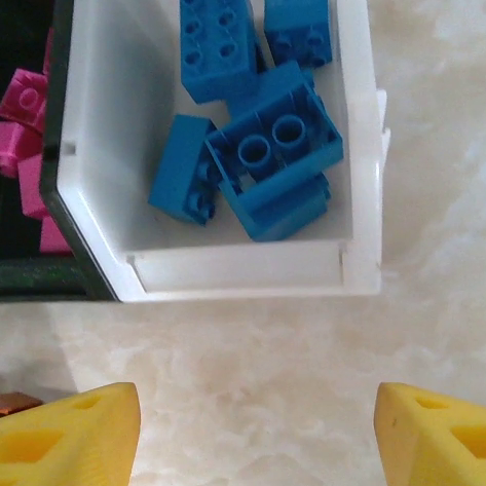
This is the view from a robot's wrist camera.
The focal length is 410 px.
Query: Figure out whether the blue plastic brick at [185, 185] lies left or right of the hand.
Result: Confirmed: left.
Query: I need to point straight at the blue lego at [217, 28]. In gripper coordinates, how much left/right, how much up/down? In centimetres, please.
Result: It's 1.7 cm left and 8.4 cm up.
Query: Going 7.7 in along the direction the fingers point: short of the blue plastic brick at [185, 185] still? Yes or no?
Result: No
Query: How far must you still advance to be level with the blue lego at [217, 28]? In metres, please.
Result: Approx. 0.137 m.
